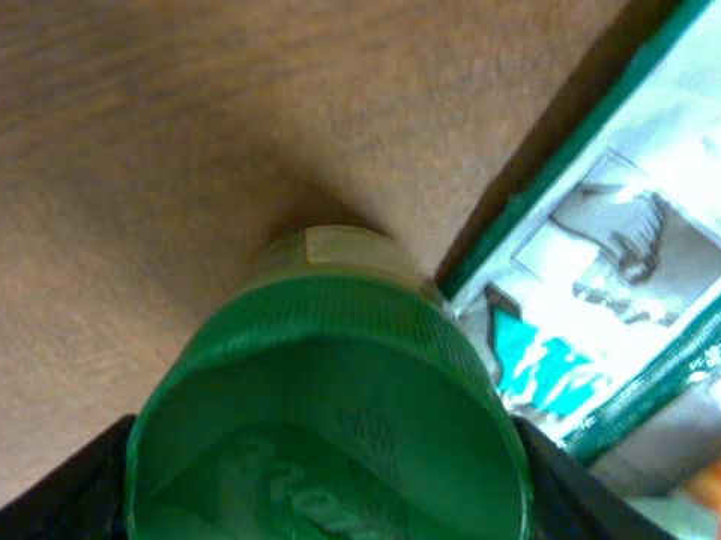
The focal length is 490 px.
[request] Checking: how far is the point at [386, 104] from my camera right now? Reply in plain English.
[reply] I'd estimate 14.5cm.
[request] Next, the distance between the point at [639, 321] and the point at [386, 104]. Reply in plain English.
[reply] Best guess: 10.0cm.
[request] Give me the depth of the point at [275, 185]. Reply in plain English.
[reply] 14.8cm.
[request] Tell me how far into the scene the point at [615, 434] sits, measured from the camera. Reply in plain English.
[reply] The point at [615, 434] sits about 17.0cm away.
